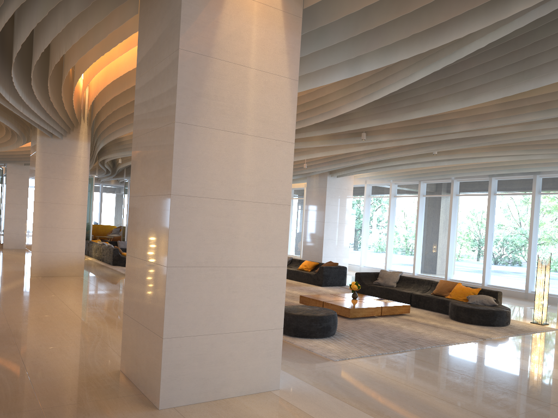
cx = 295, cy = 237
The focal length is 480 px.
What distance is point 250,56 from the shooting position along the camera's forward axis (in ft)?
14.8

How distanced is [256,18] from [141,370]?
11.5 ft

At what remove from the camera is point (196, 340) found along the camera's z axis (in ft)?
14.3

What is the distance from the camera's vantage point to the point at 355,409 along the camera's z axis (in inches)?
177

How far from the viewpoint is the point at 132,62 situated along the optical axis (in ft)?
24.3

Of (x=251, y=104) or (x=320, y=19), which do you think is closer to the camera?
(x=251, y=104)

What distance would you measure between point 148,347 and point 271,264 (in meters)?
1.38

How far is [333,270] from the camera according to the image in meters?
13.7

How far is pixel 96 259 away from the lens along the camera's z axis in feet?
57.1

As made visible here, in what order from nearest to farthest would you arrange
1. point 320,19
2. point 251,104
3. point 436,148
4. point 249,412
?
point 249,412
point 251,104
point 320,19
point 436,148

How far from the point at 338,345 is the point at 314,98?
155 inches

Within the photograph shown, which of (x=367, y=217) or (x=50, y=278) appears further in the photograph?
(x=367, y=217)

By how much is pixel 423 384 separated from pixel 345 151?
727cm

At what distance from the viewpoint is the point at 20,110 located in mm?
9048

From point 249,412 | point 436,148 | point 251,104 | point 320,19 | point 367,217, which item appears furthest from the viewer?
point 367,217

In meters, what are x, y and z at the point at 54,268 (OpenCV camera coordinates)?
(-6.19, 0.81, 12.38)

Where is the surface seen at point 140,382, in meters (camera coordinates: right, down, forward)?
(-1.49, 1.40, 4.64)

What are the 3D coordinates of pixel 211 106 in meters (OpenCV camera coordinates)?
(-0.75, -1.16, 4.33)

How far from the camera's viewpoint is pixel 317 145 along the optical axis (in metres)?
10.7

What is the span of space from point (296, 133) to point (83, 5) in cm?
568

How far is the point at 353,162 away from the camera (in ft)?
44.2

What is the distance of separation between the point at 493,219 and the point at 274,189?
11.8 metres

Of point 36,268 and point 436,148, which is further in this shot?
point 36,268
